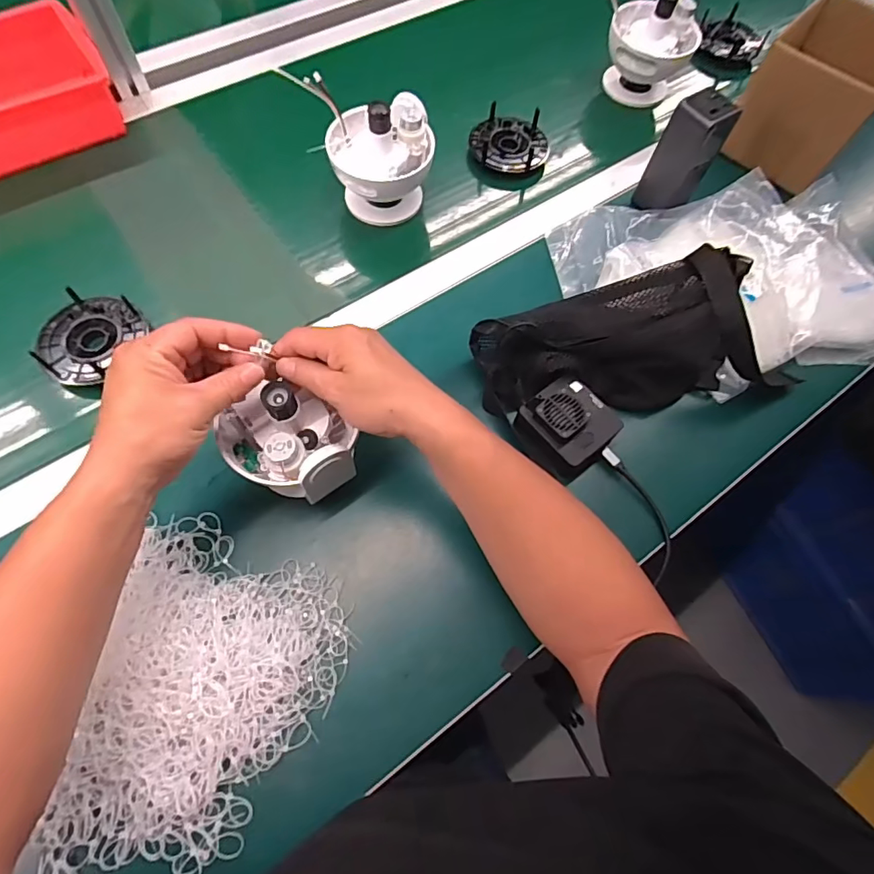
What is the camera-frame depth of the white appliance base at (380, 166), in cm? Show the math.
Edges: (366, 104), (405, 221)
Physical span across the view ~ 13.9 cm
Apparent span = sqrt((405 - 366)**2 + (221 - 104)**2) = 123 px
Focal length ~ 510 px
Distance = focal length * physical span / apparent span = 510 * 13.9 / 123 = 57.6 cm
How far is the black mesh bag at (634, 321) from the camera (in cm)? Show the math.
Edges: (482, 378), (746, 315)
Physical span across the view ~ 26.6 cm
Apparent span = sqrt((746 - 482)**2 + (378 - 315)**2) = 271 px
Distance = focal length * physical span / apparent span = 510 * 26.6 / 271 = 50.1 cm
